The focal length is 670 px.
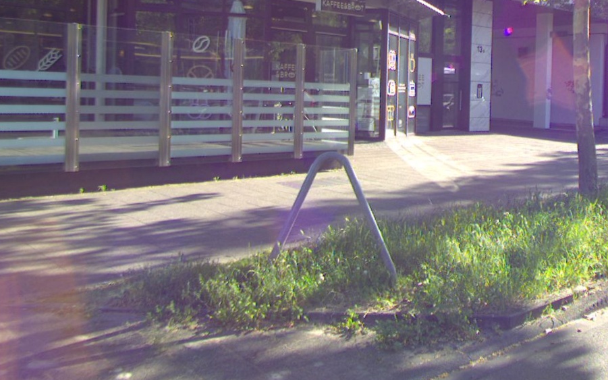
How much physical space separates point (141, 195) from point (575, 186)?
5469mm

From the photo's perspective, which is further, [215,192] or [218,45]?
[218,45]

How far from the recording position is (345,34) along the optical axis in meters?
15.7

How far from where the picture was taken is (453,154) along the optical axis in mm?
13963

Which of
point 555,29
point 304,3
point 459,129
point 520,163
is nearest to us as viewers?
point 520,163

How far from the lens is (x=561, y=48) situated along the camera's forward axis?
27.5 metres

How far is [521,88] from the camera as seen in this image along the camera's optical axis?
29239 mm

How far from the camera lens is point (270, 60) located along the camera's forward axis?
53.4 feet

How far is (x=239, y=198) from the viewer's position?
8.60m

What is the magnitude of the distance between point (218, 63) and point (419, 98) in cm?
814

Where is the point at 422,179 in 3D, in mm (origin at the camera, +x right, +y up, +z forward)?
(1855, 156, 10452)

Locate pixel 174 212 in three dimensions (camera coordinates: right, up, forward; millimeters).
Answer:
(-1410, -216, 7711)

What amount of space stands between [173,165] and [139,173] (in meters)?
0.51

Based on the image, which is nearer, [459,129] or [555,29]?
[459,129]

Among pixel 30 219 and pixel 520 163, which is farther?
pixel 520 163

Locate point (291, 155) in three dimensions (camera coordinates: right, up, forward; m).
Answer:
(-0.20, 0.55, 11.15)

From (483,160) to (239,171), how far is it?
5.22 m

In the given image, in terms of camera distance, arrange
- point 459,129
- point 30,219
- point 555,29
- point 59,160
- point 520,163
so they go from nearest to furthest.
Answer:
point 30,219 → point 59,160 → point 520,163 → point 459,129 → point 555,29

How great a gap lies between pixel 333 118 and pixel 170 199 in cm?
391

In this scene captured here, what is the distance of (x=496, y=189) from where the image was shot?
9.64 meters

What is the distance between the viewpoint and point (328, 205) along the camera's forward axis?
825 centimetres

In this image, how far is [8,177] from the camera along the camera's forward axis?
8633mm

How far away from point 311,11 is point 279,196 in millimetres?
9275
